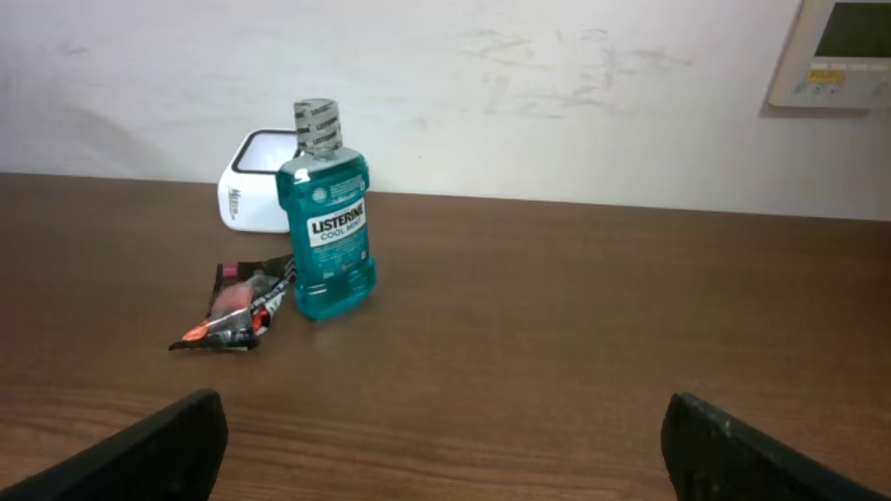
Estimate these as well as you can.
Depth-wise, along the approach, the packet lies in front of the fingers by 26.1 cm.
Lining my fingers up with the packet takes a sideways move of 16.1 cm left.
